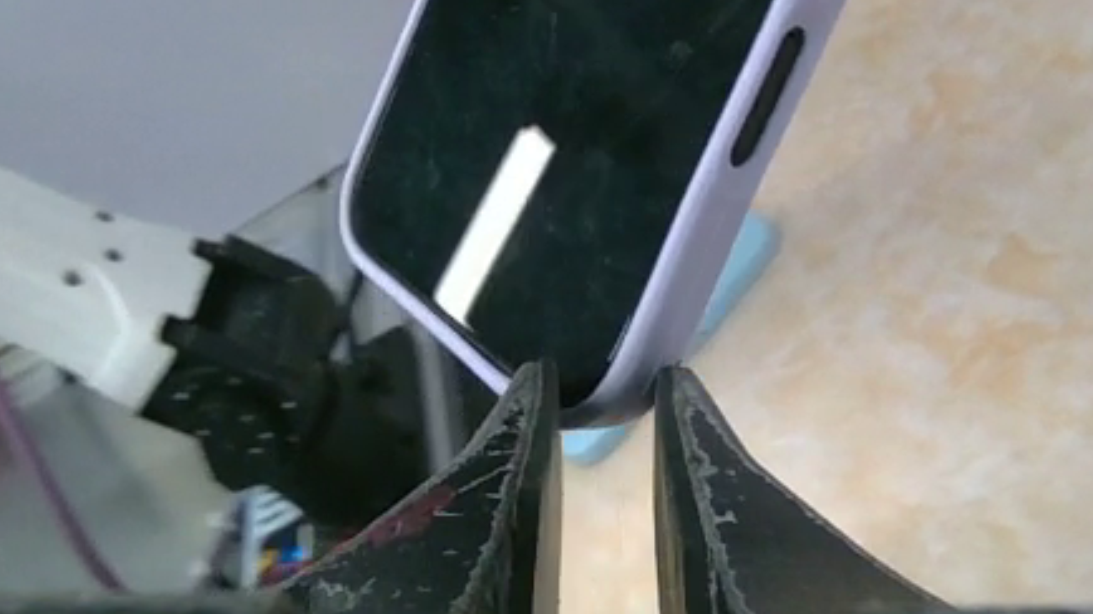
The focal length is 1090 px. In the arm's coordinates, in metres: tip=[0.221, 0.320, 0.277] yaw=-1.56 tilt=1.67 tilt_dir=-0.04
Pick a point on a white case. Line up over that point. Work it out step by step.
White case: at (648, 335)
Going straight down, the gripper lands at: (616, 391)
Gap right in the picture: about 0.008 m
Gap up in the picture: about 0.000 m
Picture right, in the arm's axes = (cos(yaw), sin(yaw)) = (cos(-1.56), sin(-1.56)) = (0.011, -1.000)
Picture up, in the arm's axes = (-sin(yaw), cos(yaw)) = (1.000, 0.011)
Move = gap right * picture right + gap up * picture up = 0.008 * (0.011, -1.000) + 0.000 * (1.000, 0.011) = (0.000, -0.008) m
Goal = tip + move = (0.221, 0.320) + (0.000, -0.008) = (0.221, 0.312) m
Length of the move = sqrt(0.000^2 + (-0.008)^2) = 0.008 m
Lined up before moving (within 0.02 m)? 0.008 < 0.02, so yes
